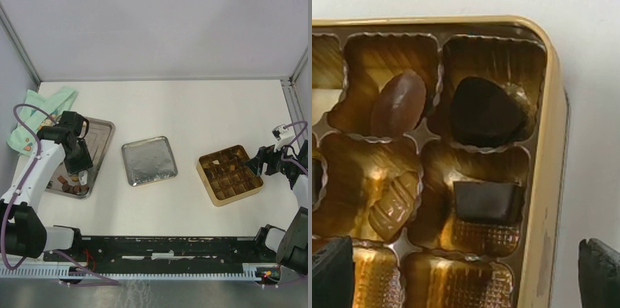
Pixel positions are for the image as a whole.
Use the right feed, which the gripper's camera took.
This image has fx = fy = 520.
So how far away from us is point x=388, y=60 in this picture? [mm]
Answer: About 225 millimetres.
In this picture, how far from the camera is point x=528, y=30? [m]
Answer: Approximately 0.19 metres.
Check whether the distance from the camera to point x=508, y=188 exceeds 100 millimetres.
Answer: yes
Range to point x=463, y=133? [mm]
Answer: Roughly 211 millimetres.
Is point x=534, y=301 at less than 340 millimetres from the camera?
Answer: yes
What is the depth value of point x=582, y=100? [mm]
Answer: It's about 238 millimetres away.
